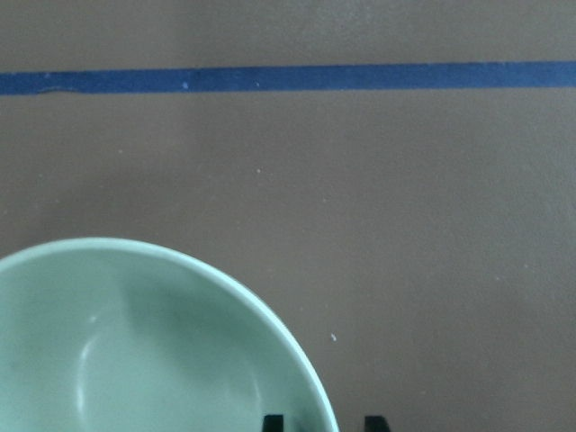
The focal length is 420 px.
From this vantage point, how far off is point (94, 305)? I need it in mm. Depth: 163 millimeters.
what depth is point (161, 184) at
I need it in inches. Somewhere near 6.7 inches.
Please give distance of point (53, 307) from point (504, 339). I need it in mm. ~173 millimeters
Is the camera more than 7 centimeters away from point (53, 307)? yes
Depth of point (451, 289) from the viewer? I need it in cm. About 16.1 centimeters from the camera.
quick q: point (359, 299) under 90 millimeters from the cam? no
